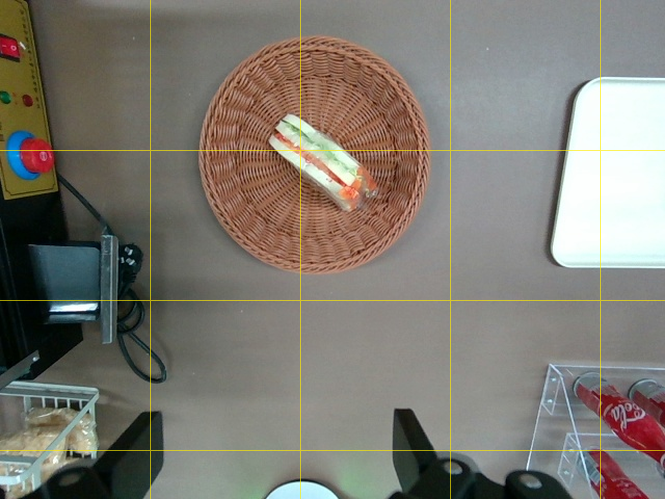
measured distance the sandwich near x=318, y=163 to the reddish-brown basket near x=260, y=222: 15 centimeters.
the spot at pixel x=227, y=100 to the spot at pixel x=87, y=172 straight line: 23 centimeters.
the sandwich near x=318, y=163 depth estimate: 47 centimeters.
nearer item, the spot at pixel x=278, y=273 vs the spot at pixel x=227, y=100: The spot at pixel x=227, y=100.
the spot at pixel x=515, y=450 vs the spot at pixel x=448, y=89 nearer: The spot at pixel x=448, y=89.
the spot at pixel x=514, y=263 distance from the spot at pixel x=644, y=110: 27 centimeters.
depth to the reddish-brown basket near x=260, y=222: 57 centimeters.
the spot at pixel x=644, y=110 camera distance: 55 centimeters.
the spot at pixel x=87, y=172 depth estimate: 56 centimeters.
